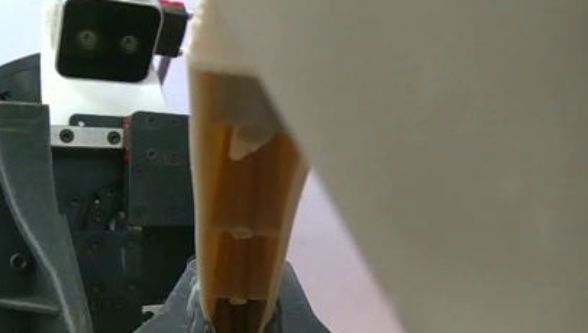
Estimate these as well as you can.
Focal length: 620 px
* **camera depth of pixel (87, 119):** 26 centimetres
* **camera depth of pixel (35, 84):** 31 centimetres
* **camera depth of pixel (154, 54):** 28 centimetres
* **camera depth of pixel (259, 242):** 9 centimetres
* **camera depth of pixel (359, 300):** 77 centimetres
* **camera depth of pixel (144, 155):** 26 centimetres
